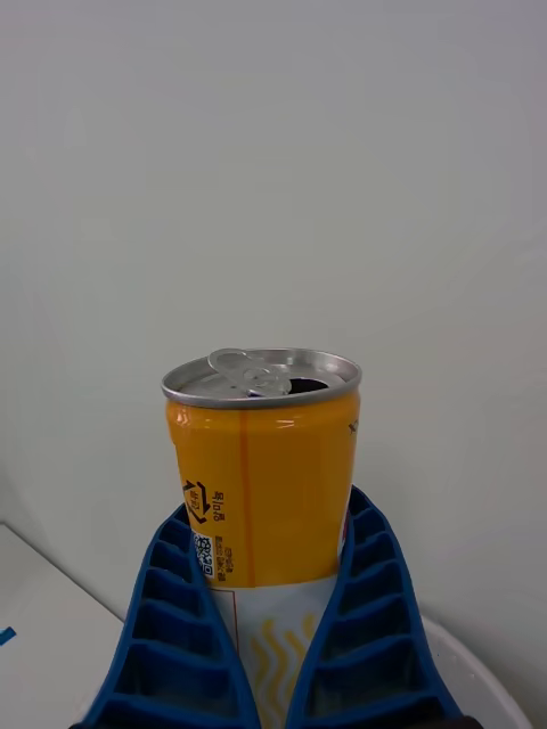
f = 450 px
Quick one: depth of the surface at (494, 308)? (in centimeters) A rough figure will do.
Approximately 18 centimeters.
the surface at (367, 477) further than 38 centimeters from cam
No.
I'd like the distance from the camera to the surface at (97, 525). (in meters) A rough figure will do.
Approximately 0.47 meters.
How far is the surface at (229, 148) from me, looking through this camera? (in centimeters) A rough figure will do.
Approximately 22 centimeters.
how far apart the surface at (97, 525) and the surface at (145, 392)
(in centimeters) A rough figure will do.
Approximately 22 centimeters.
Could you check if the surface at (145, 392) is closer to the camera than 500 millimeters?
Yes.
